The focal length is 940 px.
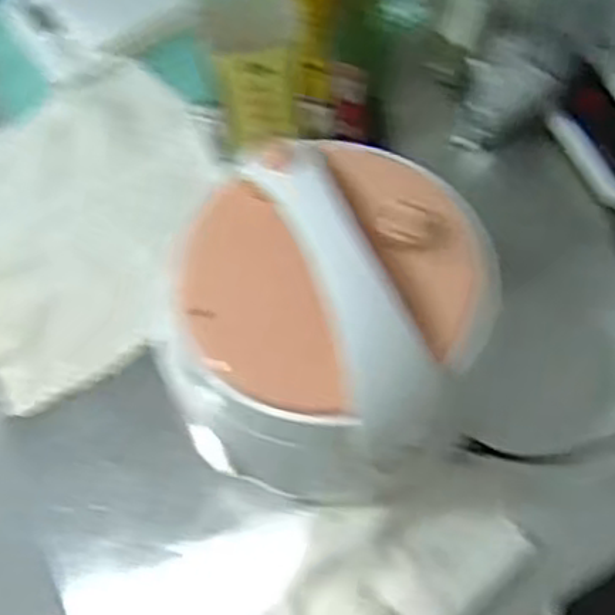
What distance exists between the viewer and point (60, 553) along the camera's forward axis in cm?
154.5

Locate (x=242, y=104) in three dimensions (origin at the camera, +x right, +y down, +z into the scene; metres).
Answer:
(-0.054, -0.168, 0.781)

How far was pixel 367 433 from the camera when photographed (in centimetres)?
58.5

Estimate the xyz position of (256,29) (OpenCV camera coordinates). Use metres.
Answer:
(-0.040, -0.220, 0.747)

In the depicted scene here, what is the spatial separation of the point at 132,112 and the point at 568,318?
18.45 inches

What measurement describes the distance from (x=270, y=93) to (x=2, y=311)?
0.978 ft

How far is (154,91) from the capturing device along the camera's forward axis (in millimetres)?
945

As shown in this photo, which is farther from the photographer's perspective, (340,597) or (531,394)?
(531,394)

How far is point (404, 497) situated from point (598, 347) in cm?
29.8

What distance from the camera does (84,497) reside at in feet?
5.18

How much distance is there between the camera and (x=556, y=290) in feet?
2.97

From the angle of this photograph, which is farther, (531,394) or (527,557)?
(531,394)

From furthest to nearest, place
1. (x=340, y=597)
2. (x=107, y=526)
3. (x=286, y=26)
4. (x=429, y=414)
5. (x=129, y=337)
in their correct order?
(x=107, y=526) > (x=129, y=337) > (x=286, y=26) > (x=340, y=597) > (x=429, y=414)

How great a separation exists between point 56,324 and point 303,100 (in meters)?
0.29

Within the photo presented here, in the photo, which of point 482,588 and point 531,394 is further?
point 531,394

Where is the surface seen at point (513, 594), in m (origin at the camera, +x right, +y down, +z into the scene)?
(0.151, 0.210, 0.685)

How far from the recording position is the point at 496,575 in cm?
68.9

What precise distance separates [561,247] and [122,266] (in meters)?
0.42

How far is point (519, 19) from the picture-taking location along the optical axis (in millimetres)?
836

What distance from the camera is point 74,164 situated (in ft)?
2.94

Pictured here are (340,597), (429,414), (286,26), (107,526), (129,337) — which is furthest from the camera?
(107,526)

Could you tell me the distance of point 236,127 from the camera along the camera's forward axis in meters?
0.79

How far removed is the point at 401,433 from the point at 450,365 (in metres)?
0.05
